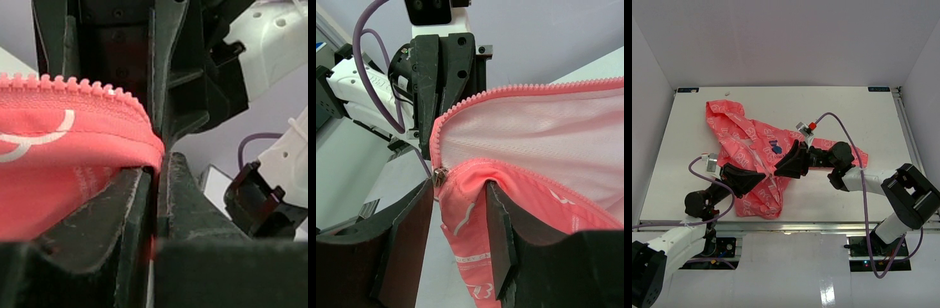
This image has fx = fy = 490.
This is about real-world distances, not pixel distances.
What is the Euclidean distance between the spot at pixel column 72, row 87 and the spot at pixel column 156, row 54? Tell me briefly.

Roughly 81 mm in a straight line.

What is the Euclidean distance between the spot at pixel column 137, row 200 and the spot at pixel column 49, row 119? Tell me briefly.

Roughly 30 mm in a straight line.

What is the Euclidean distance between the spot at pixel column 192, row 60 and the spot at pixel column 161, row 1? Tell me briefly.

Roughly 38 mm in a straight line.

